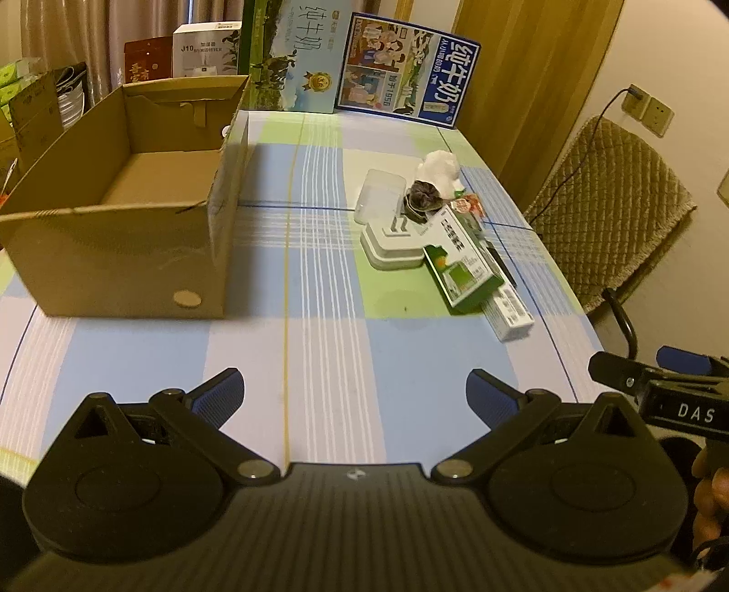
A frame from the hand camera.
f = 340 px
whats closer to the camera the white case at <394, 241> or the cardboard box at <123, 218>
the cardboard box
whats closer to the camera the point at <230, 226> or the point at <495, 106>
the point at <230, 226>
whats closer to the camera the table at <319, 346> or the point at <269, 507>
the point at <269, 507>
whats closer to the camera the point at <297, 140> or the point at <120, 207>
the point at <120, 207>
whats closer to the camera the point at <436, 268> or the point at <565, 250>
the point at <436, 268>
